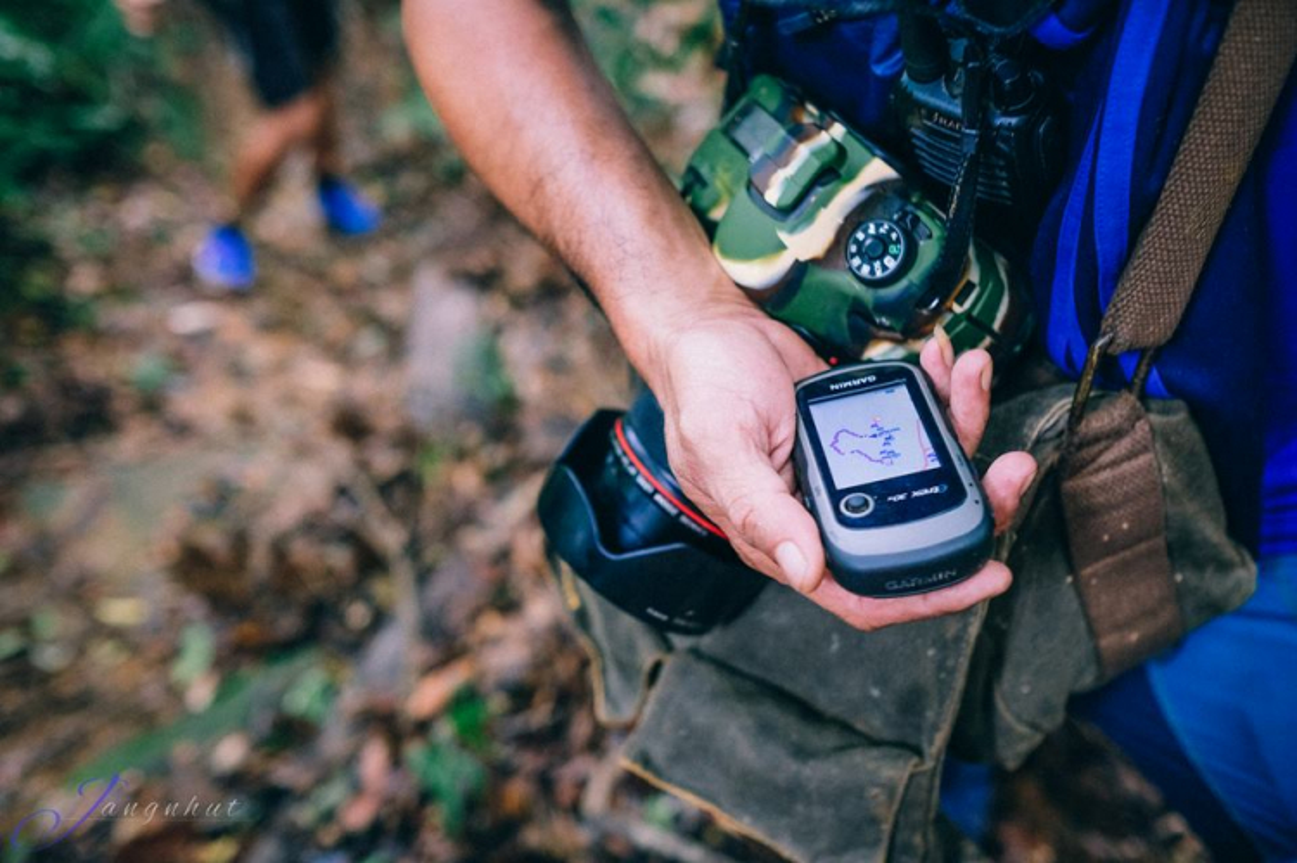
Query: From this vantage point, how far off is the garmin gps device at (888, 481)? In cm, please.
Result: 36.6 centimetres
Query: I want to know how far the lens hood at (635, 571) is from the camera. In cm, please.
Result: 38.5 centimetres
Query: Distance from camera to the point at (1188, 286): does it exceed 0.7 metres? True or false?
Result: false
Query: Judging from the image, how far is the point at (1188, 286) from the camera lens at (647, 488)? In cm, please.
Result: 21.9 centimetres
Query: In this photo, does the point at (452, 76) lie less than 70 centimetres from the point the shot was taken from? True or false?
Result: true
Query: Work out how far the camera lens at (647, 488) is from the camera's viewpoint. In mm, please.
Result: 401 millimetres
